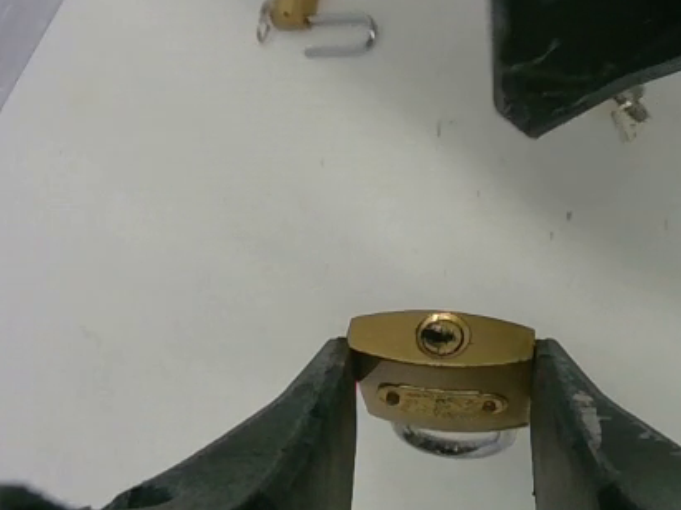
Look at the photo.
The camera depth at the surface at (655, 250) is 31 cm.
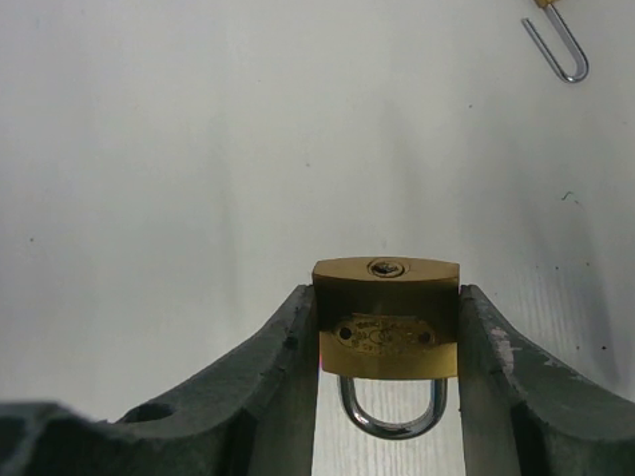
The camera depth at the surface at (7, 221) is 28 cm.
